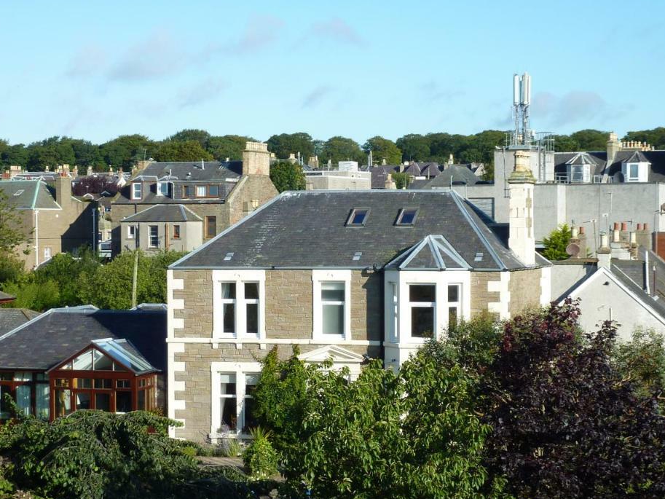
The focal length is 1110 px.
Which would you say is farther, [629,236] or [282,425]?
[629,236]

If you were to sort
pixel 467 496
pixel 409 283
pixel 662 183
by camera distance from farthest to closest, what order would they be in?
pixel 662 183
pixel 409 283
pixel 467 496

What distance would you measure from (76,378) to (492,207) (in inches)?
580

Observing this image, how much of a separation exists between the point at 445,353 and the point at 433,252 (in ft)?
24.4

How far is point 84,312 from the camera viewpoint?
35.1 metres

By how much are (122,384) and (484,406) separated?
16904 millimetres

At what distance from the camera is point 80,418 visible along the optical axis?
20.1 meters

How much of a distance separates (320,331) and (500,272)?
5.20 m

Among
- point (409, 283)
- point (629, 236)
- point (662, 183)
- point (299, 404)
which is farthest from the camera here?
point (662, 183)

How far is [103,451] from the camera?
1932 cm

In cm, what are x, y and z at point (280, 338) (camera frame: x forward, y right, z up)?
(3089, -146, -248)

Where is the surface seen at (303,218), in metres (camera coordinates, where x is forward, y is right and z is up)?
(32.74, -0.86, 0.92)

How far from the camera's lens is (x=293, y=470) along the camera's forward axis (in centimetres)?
1641

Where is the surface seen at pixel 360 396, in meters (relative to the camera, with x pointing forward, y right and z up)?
(15.74, 0.39, -2.10)

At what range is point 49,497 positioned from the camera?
19.3 meters

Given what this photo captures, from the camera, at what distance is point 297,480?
16.3 m

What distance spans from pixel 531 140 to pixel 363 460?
33491mm

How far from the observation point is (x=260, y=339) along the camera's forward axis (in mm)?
30935

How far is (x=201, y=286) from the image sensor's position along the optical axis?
103ft

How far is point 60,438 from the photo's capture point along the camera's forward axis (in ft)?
64.4

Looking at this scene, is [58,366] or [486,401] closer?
[486,401]

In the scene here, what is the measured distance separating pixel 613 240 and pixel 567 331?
99.2 ft
